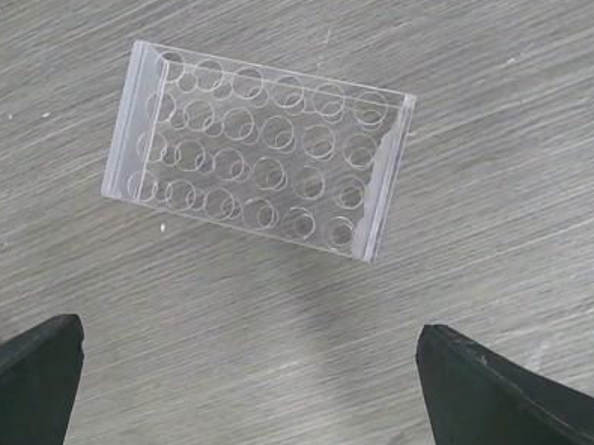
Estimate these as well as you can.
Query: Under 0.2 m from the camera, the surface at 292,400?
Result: no
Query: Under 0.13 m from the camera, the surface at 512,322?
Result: no
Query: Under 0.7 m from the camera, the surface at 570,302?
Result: yes
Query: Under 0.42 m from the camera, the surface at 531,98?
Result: yes
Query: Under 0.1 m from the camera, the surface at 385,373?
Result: no
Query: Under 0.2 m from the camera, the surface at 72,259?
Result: no
